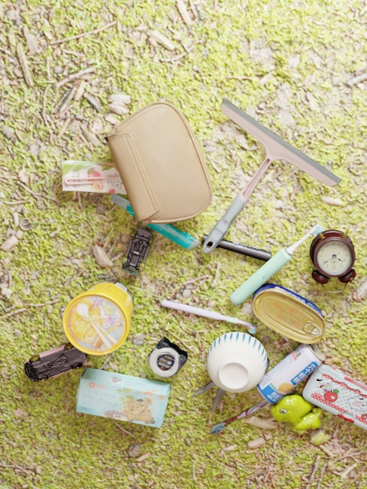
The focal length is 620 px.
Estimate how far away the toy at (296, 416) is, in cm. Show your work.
Endpoints: (278, 401), (318, 428)
Real size ≈ 9.5 cm
Size in pixels = √((318 - 278)² + (428 - 401)²) = 48 px
Depth = focal length · real size / size in pixels = 620 · 9.5 / 48 = 122.7 cm
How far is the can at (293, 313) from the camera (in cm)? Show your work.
Endpoints: (253, 294), (323, 335)
Real size ≈ 15.2 cm
Size in pixels = √((323 - 253)² + (335 - 294)²) = 81 px
Depth = focal length · real size / size in pixels = 620 · 15.2 / 81 = 116.3 cm
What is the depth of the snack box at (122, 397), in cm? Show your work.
Endpoints: (77, 388), (166, 406)
Real size ≈ 17.9 cm
Size in pixels = √((166 - 77)² + (406 - 388)²) = 91 px
Depth = focal length · real size / size in pixels = 620 · 17.9 / 91 = 122.0 cm
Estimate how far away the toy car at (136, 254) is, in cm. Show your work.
Endpoints: (146, 227), (128, 273)
Real size ≈ 9.2 cm
Size in pixels = √((146 - 128)² + (273 - 227)²) = 49 px
Depth = focal length · real size / size in pixels = 620 · 9.2 / 49 = 116.4 cm
